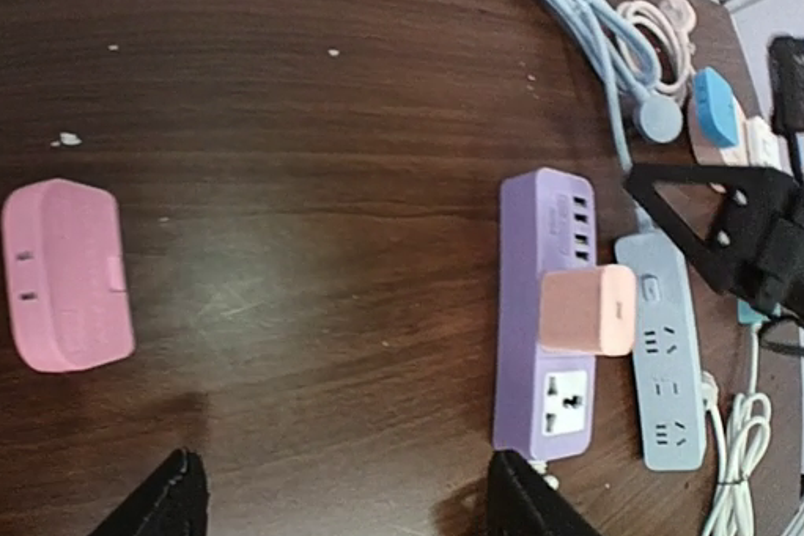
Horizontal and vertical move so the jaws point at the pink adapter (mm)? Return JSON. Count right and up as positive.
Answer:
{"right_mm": -91, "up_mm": 2}
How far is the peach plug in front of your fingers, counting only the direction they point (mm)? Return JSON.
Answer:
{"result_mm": 122}
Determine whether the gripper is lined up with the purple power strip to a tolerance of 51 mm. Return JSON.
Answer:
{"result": false}
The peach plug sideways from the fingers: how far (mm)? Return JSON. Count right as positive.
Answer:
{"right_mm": 112}
